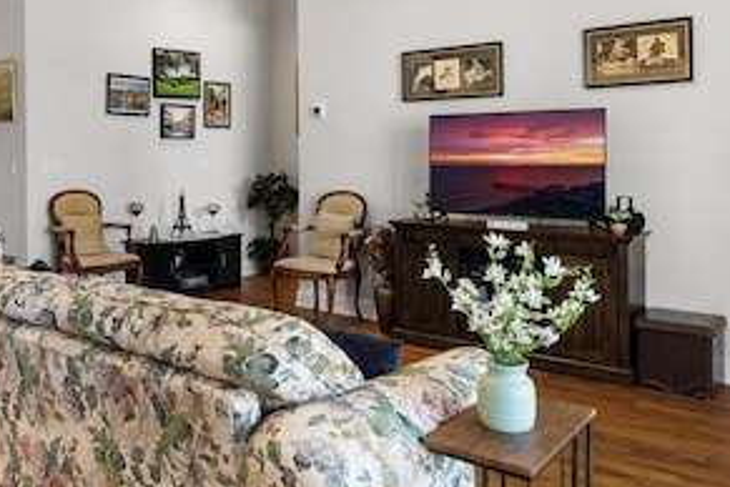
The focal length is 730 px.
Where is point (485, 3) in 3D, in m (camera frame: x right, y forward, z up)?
(0.78, 4.72, 1.58)

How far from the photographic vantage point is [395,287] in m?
4.92

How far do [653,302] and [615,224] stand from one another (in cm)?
60

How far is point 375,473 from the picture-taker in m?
1.59

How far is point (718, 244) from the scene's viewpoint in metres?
4.14

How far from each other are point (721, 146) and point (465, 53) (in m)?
1.61

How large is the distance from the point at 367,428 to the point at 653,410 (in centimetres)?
254

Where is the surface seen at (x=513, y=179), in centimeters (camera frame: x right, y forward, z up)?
(87, 450, 41)

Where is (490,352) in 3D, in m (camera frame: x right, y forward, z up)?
(0.29, 1.84, -0.25)

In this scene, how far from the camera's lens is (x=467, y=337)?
4743mm

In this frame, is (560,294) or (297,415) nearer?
(297,415)

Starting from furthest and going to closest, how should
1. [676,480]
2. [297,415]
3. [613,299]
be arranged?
1. [613,299]
2. [676,480]
3. [297,415]

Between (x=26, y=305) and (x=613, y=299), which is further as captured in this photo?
(x=613, y=299)

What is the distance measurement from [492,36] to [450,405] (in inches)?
131

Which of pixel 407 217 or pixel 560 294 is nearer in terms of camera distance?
pixel 560 294

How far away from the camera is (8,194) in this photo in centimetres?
552

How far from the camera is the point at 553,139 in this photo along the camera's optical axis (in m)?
4.35

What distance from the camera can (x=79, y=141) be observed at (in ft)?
18.6

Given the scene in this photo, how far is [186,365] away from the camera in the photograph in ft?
5.63

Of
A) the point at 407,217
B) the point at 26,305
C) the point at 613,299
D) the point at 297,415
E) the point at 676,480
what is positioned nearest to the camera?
the point at 297,415

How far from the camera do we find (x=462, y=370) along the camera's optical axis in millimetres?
2116

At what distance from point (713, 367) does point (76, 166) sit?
4.59 meters

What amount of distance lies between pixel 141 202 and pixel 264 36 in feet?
7.45
